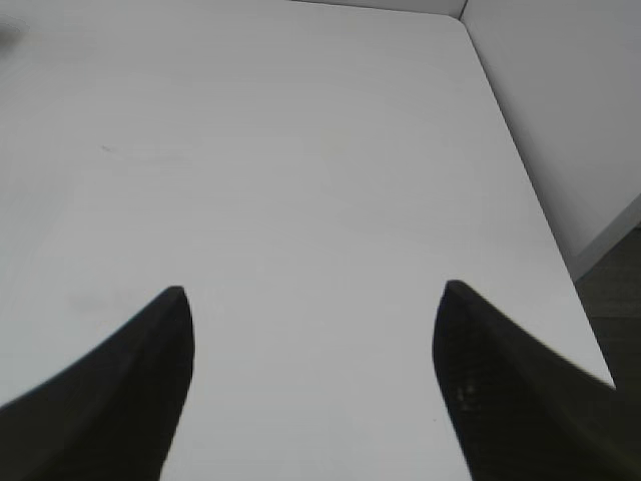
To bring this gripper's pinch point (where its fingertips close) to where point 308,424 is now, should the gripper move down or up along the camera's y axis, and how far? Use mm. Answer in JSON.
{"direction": "down", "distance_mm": 106}

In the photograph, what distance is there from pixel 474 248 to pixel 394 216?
2.93 inches

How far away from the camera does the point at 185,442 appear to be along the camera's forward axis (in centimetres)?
30.5

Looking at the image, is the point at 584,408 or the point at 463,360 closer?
the point at 584,408

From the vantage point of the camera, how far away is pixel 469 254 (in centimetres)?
42.7

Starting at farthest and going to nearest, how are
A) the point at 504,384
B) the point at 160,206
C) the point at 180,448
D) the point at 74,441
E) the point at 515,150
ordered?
the point at 515,150
the point at 160,206
the point at 180,448
the point at 504,384
the point at 74,441

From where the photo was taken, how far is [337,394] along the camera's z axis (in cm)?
33.6

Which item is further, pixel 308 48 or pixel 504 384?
pixel 308 48

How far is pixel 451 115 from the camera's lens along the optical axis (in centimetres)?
54.0

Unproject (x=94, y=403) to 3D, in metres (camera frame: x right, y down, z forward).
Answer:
(-0.033, 0.026, 0.071)

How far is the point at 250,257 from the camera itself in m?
0.394

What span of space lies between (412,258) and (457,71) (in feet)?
0.947

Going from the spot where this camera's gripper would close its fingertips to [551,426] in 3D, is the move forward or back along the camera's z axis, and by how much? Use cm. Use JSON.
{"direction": "back", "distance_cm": 5.0}

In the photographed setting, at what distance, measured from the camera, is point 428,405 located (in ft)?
1.118

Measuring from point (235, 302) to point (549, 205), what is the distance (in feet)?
1.109

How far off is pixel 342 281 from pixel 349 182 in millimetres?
107

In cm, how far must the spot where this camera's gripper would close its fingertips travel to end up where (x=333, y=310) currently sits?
25.7

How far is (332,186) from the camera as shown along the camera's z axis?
1.484 feet

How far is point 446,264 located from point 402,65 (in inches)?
10.91

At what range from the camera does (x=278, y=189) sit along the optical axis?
1.447 ft

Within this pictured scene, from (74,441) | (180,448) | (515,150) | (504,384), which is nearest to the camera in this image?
(74,441)

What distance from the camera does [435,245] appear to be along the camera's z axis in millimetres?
428

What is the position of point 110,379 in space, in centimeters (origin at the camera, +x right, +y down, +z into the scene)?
(-3.3, 2.5, 7.8)

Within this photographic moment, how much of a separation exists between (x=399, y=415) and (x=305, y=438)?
6.5cm

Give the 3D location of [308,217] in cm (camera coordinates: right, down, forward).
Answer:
(-1.2, -0.4, 42.6)

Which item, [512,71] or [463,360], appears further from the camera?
[512,71]

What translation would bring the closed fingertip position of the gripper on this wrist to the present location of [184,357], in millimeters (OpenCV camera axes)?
(-30, 5, -9)
